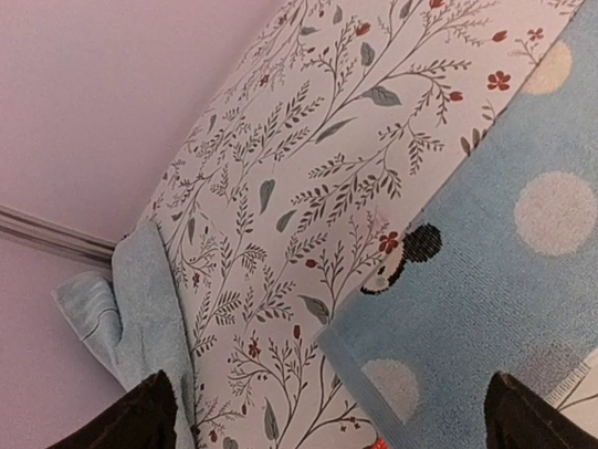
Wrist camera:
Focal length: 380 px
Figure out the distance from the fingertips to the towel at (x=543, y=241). Distance is 14.3 centimeters.
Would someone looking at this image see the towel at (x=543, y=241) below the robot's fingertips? No.
